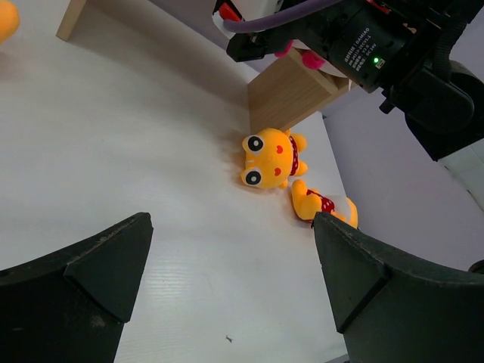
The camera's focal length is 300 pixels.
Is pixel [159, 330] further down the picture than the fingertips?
Yes.
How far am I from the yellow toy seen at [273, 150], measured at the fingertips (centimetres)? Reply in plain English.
The Euclidean distance from the gripper fingertips to the yellow toy seen at [273, 150] is 40.1 centimetres.
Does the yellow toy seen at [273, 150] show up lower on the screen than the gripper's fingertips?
No.
